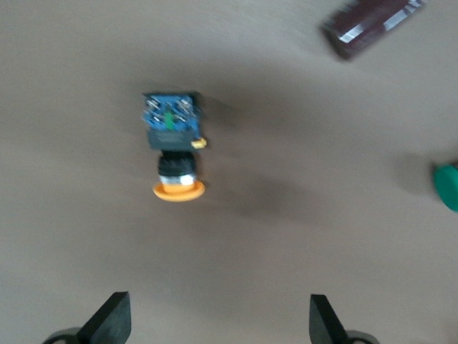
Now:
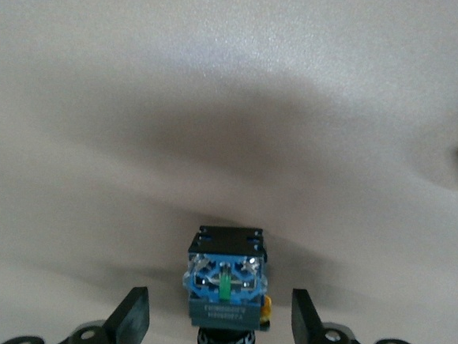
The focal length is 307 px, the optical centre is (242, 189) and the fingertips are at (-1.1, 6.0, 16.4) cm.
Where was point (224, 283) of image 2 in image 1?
[168, 118]
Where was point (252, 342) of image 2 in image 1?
[192, 163]
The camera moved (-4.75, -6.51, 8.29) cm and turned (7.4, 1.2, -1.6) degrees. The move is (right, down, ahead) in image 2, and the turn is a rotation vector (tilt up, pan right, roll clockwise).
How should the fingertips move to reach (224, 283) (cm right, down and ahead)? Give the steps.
In image 1: (168, 118)
Lens distortion: small
With the camera's turn undone = (168, 118) rotated by (-7.4, -1.2, 1.6) degrees = (164, 156)
Disparity in y = 156 - 283 = -127 px
Pixels from centre = 156 - 189 = -33 px
Depth = (focal length · move down - pixels from centre · move ahead) / disparity = (307 · (-6.51) - (-33) · 8.29) / (-127) = (-1998.57 - (-273.57)) / (-127) = -1725 / (-127) = 13.6 cm
Right of the camera = (x - centre x) · depth / focal length = (224 - 242) · 13.6 / 307 = -0.8 cm
Down from the camera = (y - centre y) · depth / focal length = (283 - 189) · 13.6 / 307 = 4.2 cm
Offset = (right, down, depth) - fingertips = (-0.8, 4.2, 13.6) - (-1.1, 6.0, 16.4) = (0.3, -1.8, -2.8) cm
Is that point where the fingertips would close? no
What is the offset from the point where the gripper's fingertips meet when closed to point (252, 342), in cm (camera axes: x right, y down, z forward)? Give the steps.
In image 1: (192, 163)
Lens distortion: small
With the camera's turn undone = (192, 163) rotated by (-7.4, -1.2, 1.6) degrees = (186, 201)
Disparity in y = 201 - 342 = -141 px
Pixels from centre = 201 - 189 = 12 px
Depth = (focal length · move down - pixels from centre · move ahead) / disparity = (307 · (-6.51) - 12 · 8.29) / (-141) = (-1998.57 - 99.48) / (-141) = -2098.05 / (-141) = 14.9 cm
Right of the camera = (x - centre x) · depth / focal length = (252 - 242) · 14.9 / 307 = 0.5 cm
Down from the camera = (y - centre y) · depth / focal length = (342 - 189) · 14.9 / 307 = 7.4 cm
Offset = (right, down, depth) - fingertips = (0.5, 7.4, 14.9) - (-1.1, 6.0, 16.4) = (1.6, 1.4, -1.5) cm
Is that point where the fingertips would close? maybe
